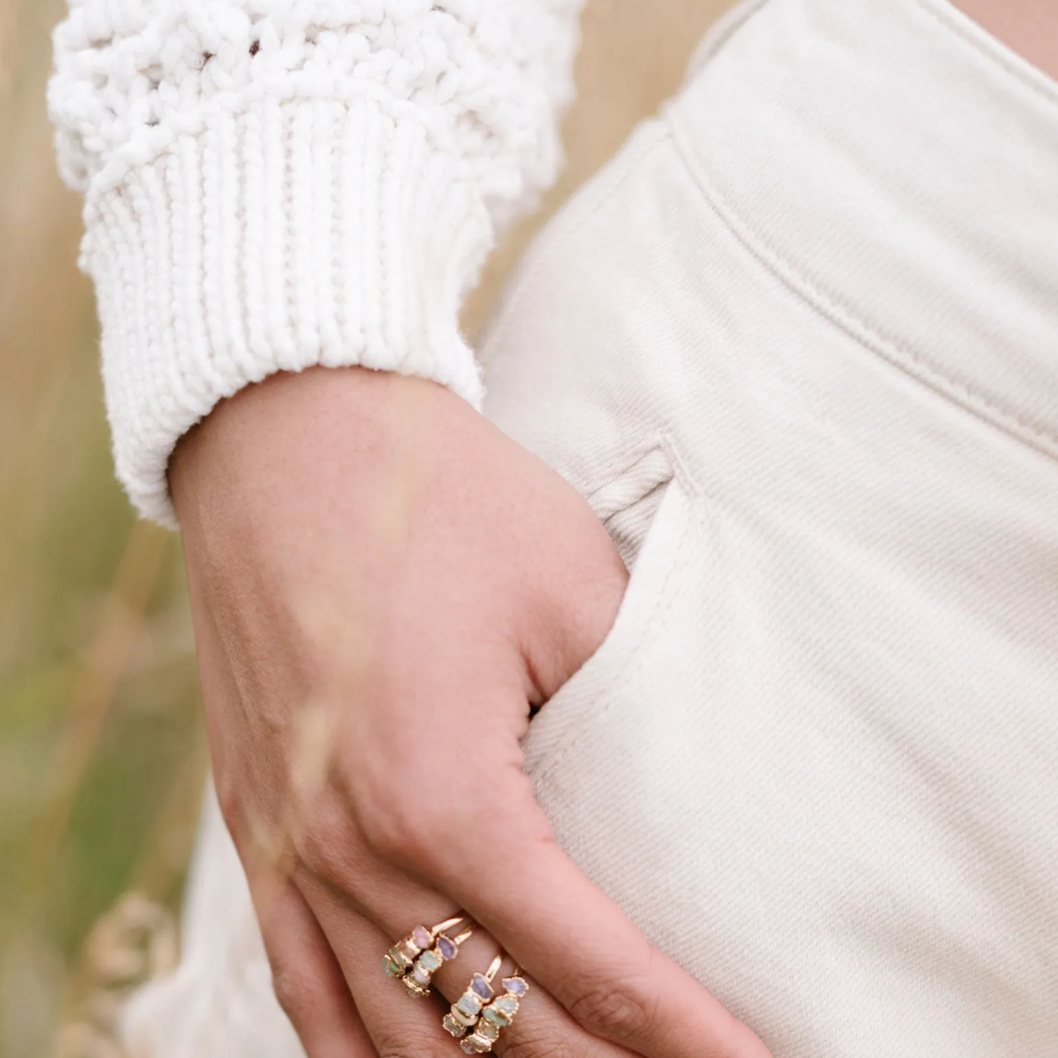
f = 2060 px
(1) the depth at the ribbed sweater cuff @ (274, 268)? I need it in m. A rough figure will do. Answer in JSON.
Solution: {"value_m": 0.38}
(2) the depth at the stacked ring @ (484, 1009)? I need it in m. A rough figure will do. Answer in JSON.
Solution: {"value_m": 0.38}
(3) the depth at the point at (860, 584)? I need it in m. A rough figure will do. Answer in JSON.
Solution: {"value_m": 0.38}
